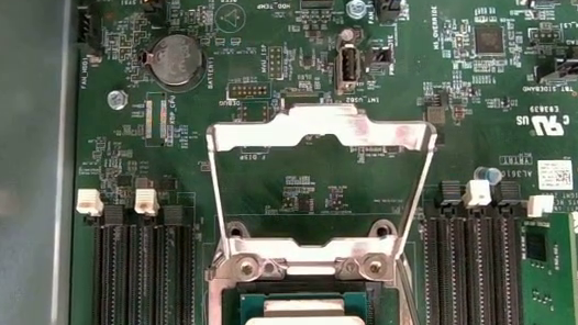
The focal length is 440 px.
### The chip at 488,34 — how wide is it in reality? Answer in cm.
1.1 cm.

